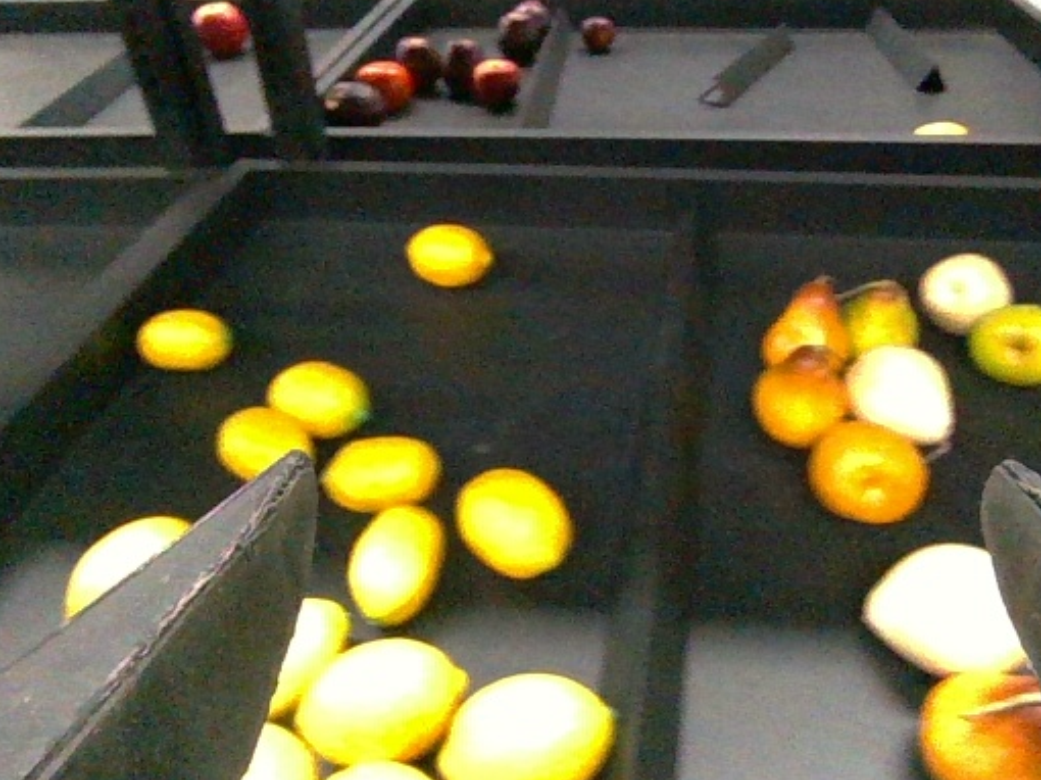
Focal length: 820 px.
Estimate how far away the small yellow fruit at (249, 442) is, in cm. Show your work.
True span ≈ 6.5 cm
Opposite edges: (219, 453), (300, 426)
Span in pixels = sqrt((300 - 219)^2 + (453 - 426)^2) = 85 px
Depth = focal length * true span / span in pixels = 820 * 6.5 / 85 = 62.7 cm
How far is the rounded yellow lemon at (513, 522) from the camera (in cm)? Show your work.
True span ≈ 8.5 cm
Opposite edges: (471, 480), (556, 565)
Span in pixels = sqrt((556 - 471)^2 + (565 - 480)^2) = 120 px
Depth = focal length * true span / span in pixels = 820 * 8.5 / 120 = 58.1 cm
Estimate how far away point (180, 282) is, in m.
0.85
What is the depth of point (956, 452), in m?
0.65
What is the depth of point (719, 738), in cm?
46.9
